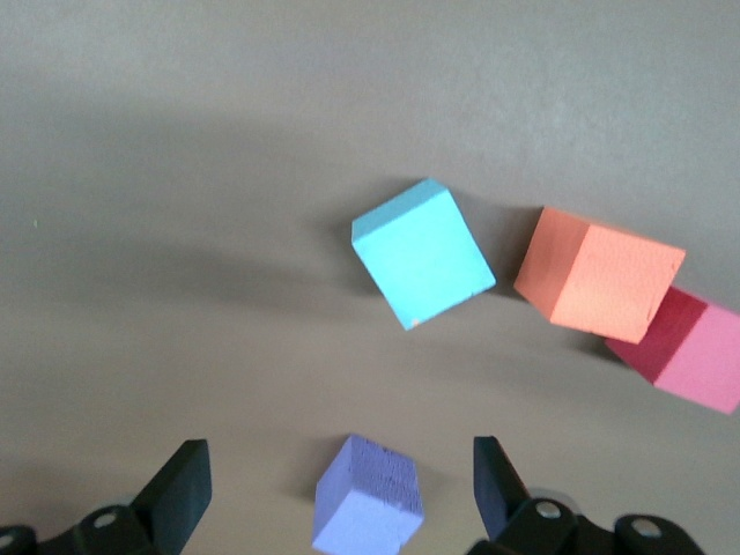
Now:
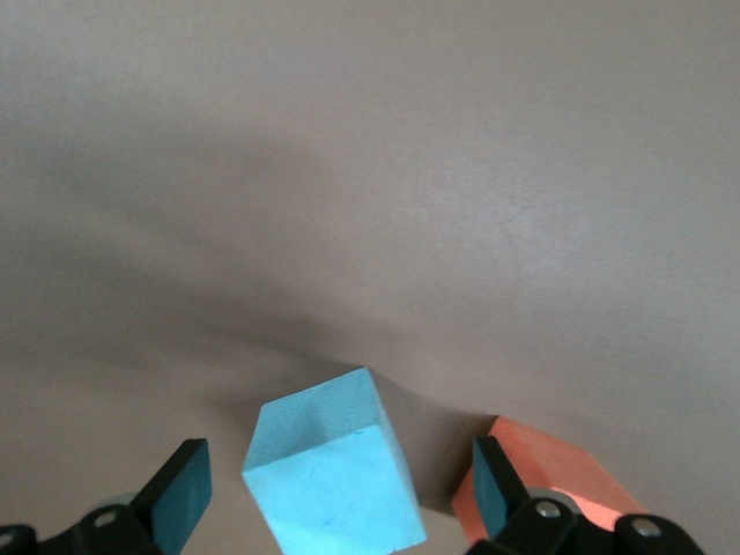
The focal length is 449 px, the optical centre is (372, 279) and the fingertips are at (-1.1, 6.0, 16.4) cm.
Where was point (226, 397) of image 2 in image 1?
[324, 216]
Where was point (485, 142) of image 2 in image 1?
out of view
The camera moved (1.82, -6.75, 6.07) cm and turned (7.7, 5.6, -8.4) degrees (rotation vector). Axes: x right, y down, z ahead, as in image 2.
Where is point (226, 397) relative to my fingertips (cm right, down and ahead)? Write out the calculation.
Same point in image 1: (324, 216)
Lens distortion: small
Without the rotation = (324, 216) rotated by (-7.7, -5.6, 8.4) degrees = (285, 267)
Parallax in y = 267 − 397 = -130 px
Pixels from centre = 267 − 279 = -12 px
Depth = (focal length × move down − pixels from centre × move ahead) / parallax = (449 × (-6.75) − (-12) × 6.07) / (-130) = (-3030.75 − (-72.84)) / (-130) = -2957.91 / (-130) = 22.8 cm
Right of the camera = (x − centre x) × depth / focal length = (226 − 372) × 22.8 / 449 = -7.4 cm
Down from the camera = (y − centre y) × depth / focal length = (397 − 279) × 22.8 / 449 = 6.0 cm
From the fingertips = (right, down, depth) − fingertips = (-7.4, 6.0, 22.8) − (-1.1, 6.0, 16.4) = (-6.3, 0.0, 6.4) cm
Would closing now pinch that exact spot? no
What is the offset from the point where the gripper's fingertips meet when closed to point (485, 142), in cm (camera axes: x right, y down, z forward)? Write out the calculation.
Same point in image 1: out of view, so can't triangulate
Estimated depth ≈ 21.4 cm
Right of the camera = (x − centre x) × depth / focal length = (485 − 372) × 21.4 / 449 = 5.4 cm
Down from the camera = (y − centre y) × depth / focal length = (142 − 279) × 21.4 / 449 = -6.5 cm
From the fingertips = (right, down, depth) − fingertips = (5.4, -6.5, 21.4) − (-1.1, 6.0, 16.4) = (6.5, -12.5, 5.0) cm
Would closing now pinch that exact spot? no
